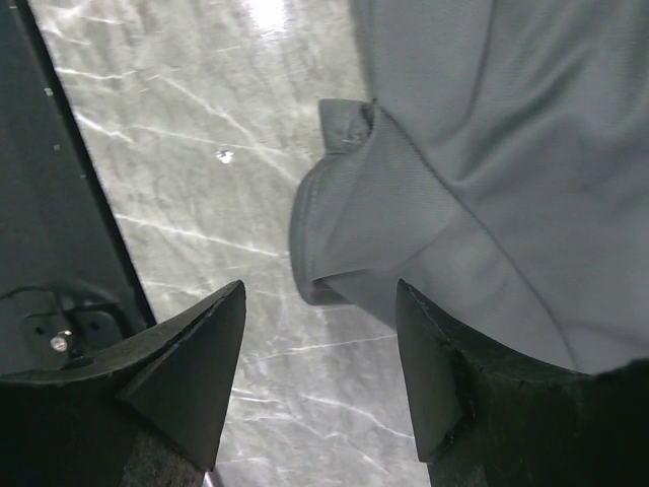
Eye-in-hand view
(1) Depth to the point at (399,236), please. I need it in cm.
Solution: 18.2
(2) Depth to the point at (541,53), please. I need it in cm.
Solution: 15.9
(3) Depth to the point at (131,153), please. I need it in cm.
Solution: 20.2
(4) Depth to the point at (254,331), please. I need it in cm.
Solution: 23.2
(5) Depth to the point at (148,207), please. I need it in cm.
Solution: 21.2
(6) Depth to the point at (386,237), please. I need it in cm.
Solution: 18.2
